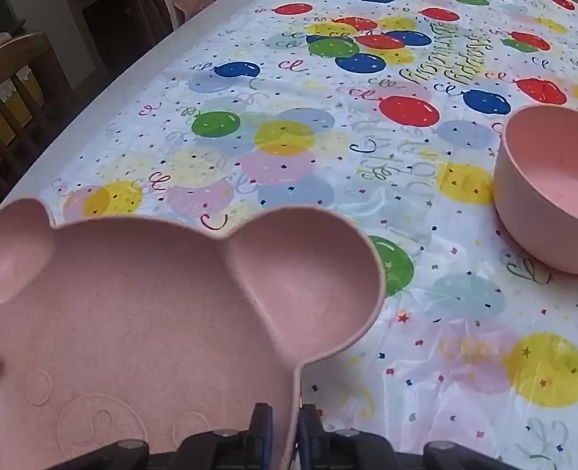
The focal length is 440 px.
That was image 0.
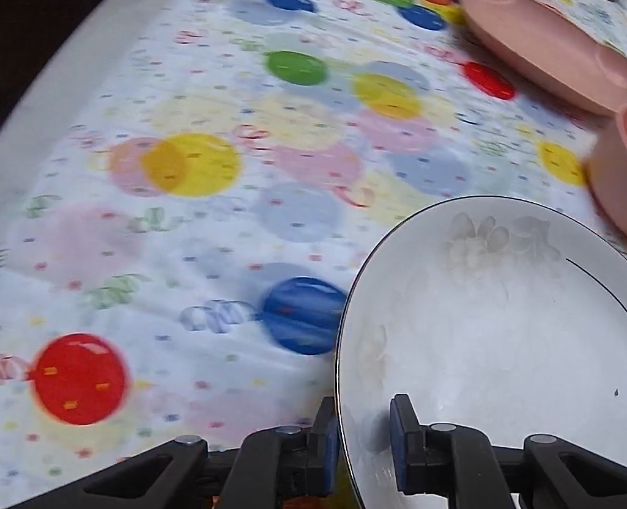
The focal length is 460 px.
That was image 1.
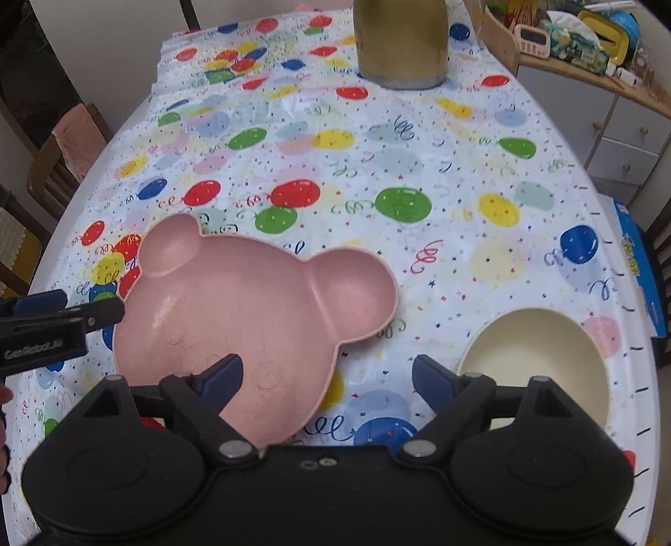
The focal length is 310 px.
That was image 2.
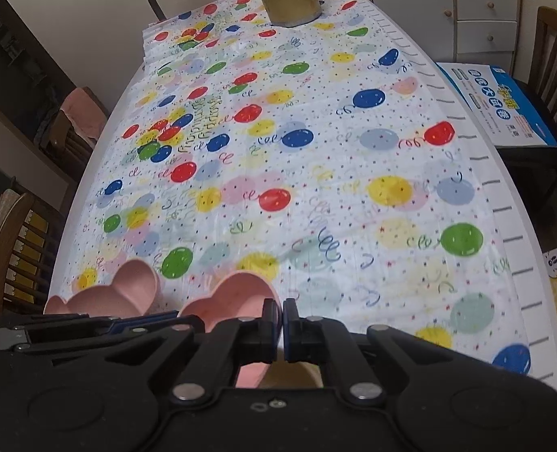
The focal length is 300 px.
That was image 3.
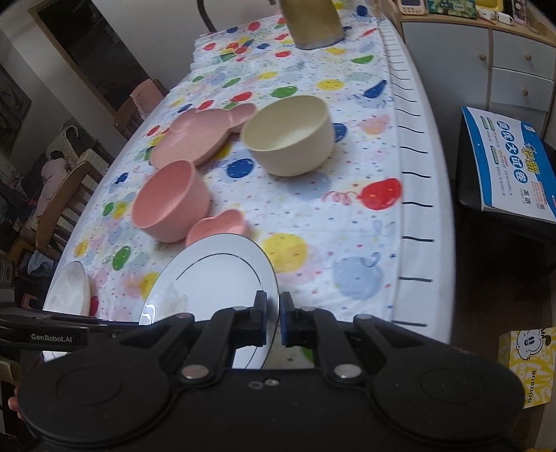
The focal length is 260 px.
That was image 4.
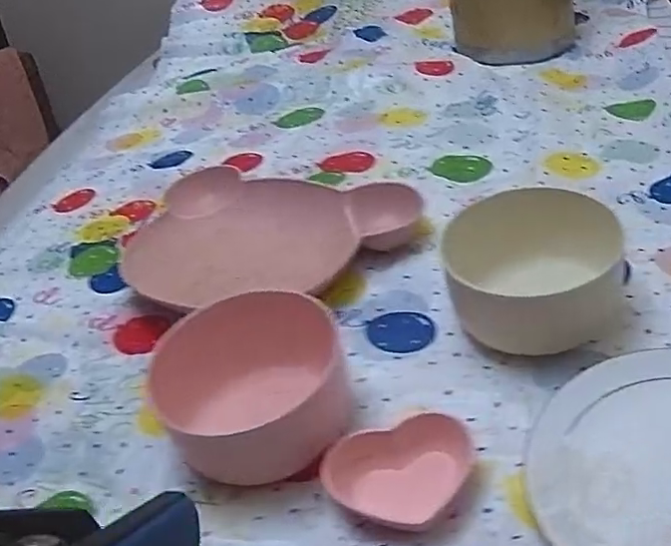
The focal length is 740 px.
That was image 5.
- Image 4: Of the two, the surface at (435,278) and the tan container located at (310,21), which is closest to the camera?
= surface at (435,278)
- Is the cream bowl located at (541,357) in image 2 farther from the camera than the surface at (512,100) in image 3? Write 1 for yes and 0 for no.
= 0
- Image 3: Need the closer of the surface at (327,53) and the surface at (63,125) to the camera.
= surface at (327,53)
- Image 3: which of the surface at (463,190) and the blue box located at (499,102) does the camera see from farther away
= blue box located at (499,102)
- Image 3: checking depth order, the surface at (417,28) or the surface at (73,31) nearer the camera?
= surface at (417,28)
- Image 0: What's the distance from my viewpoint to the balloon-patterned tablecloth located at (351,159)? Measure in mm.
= 307
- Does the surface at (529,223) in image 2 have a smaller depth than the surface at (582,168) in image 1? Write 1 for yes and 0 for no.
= 1
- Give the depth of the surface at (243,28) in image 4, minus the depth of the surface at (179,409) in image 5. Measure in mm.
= 306
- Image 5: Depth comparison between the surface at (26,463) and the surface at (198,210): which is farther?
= surface at (198,210)
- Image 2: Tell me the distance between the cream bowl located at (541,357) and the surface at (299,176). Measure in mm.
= 272
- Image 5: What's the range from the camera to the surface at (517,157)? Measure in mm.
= 606
